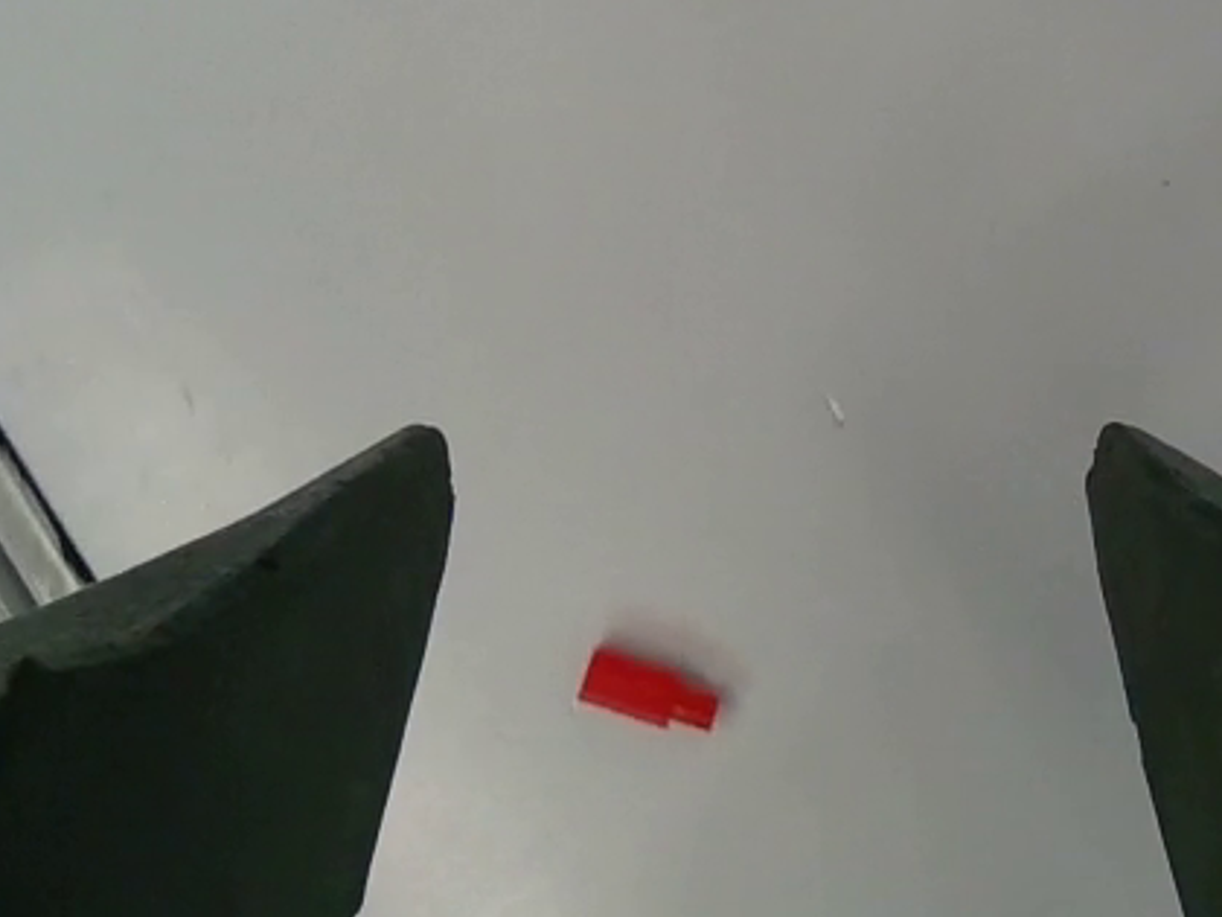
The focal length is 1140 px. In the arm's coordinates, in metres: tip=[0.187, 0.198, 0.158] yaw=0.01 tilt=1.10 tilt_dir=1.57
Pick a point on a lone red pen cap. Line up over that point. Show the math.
Lone red pen cap: pixel (647, 688)
Where the gripper would land: (763, 497)
Offset right in the picture: about -0.027 m
Offset up in the picture: about -0.047 m
Picture right, in the arm's axes = (cos(yaw), sin(yaw)) = (cos(0.01), sin(0.01)) = (1.000, 0.010)
Picture up, in the arm's axes = (-sin(yaw), cos(yaw)) = (-0.010, 1.000)
Move = offset right * picture right + offset up * picture up = -0.027 * (1.000, 0.010) + (-0.047) * (-0.010, 1.000) = (-0.027, -0.047) m
Target = tip + move = (0.187, 0.198) + (-0.027, -0.047) = (0.160, 0.151) m
Distance to move = sqrt((-0.027)^2 + (-0.047)^2) = 0.054 m
Lined up before the move (within 0.02 m)? 0.054 >= 0.02, so no
